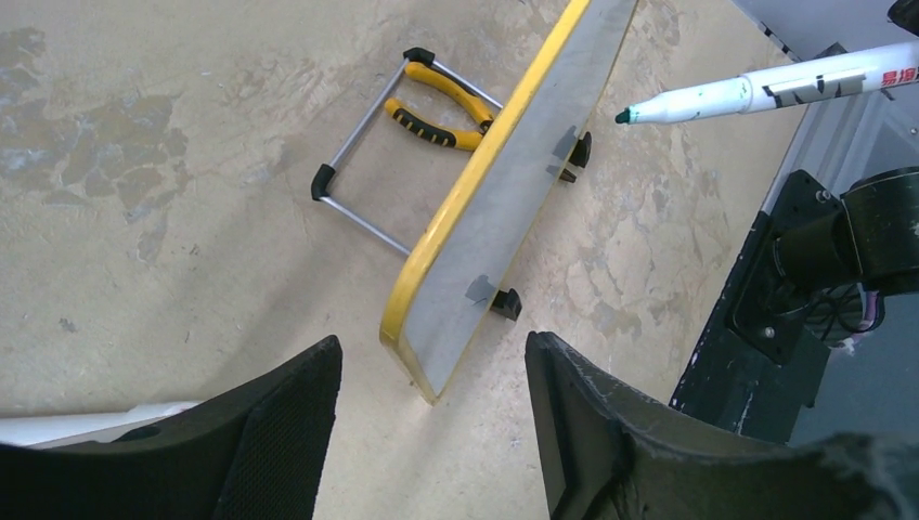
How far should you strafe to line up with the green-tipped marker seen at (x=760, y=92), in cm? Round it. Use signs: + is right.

8

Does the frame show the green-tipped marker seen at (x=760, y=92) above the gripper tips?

yes

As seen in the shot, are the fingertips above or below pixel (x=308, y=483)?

above

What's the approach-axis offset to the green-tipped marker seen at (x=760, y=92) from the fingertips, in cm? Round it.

2

